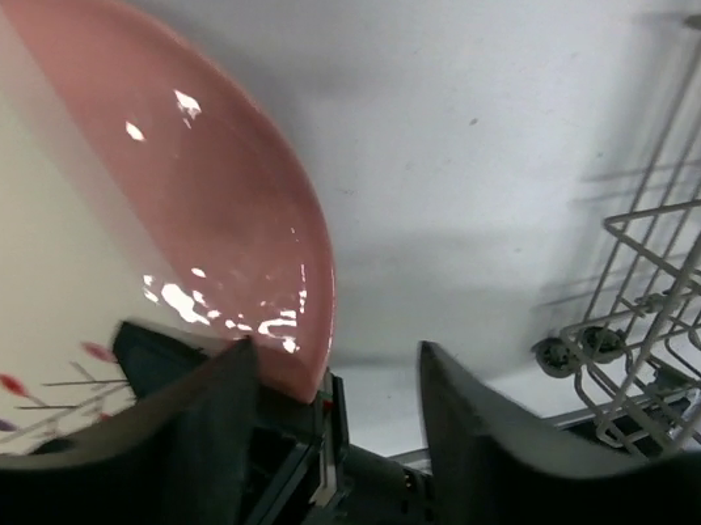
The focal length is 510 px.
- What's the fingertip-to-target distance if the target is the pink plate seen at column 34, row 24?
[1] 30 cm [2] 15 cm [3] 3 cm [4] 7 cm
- 2
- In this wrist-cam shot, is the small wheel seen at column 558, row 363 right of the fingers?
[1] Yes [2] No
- 1
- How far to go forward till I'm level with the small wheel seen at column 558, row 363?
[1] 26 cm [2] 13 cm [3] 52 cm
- 2
